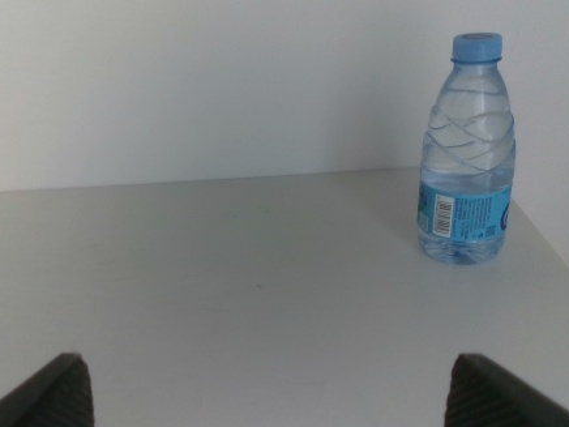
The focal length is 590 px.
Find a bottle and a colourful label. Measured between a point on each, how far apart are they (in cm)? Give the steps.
Bottle: pixel (467, 165), depth ≈ 40.8 cm
Colourful label: pixel (465, 217), depth ≈ 41.9 cm
Offset in the image plane ≈ 3.6 cm
Depth offset = 41.9 - 40.8 = 1.1 cm
Distance = sqrt(offset in the image plane^2 + depth offset^2) = sqrt(3.6^2 + 1.1^2) = 3.8 cm
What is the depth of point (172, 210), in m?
0.590
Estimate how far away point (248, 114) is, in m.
0.613
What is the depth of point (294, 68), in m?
0.587
